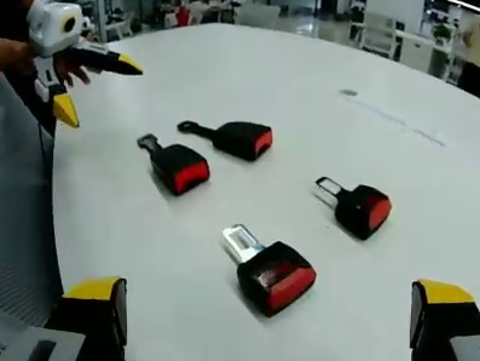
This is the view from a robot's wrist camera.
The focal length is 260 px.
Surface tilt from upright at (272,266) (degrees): 86
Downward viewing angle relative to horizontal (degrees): 41
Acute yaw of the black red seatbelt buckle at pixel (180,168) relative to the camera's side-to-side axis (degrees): 43
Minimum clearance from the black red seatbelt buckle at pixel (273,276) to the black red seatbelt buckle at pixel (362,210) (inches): 2.9
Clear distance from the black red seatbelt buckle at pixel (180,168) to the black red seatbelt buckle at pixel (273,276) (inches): 2.7
